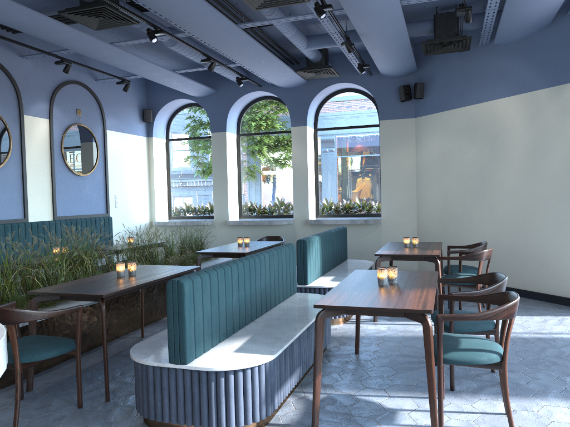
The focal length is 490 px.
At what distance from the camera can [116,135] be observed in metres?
8.98

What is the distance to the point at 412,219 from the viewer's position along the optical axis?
8.36 metres

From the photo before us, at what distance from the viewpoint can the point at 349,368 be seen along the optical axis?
4023 mm

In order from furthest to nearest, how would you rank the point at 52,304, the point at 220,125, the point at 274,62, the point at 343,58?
the point at 220,125 > the point at 343,58 > the point at 274,62 > the point at 52,304

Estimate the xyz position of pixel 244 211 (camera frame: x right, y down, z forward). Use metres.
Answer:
(-0.81, -0.04, 9.87)

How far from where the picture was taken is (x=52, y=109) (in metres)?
7.50

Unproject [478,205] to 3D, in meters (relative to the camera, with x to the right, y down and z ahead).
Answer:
(2.81, -0.12, 7.15)

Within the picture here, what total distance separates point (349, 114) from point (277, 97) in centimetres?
146

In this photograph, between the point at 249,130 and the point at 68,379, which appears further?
the point at 249,130

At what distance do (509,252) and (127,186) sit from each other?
660cm

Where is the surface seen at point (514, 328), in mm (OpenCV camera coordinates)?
(2348, 1184, 5060)

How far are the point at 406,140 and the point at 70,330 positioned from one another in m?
6.02

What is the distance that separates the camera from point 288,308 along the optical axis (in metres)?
4.25

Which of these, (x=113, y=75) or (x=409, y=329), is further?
(x=113, y=75)

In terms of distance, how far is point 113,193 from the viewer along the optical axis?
29.1 feet

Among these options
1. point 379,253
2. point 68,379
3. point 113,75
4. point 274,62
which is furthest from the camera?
point 113,75

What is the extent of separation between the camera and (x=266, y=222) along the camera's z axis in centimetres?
887

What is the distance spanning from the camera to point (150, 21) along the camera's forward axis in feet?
18.7

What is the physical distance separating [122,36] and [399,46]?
4108 mm

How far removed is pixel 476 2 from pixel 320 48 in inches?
85.1

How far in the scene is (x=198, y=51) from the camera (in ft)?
22.4

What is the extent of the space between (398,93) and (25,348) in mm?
6927

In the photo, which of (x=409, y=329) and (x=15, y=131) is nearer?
(x=409, y=329)
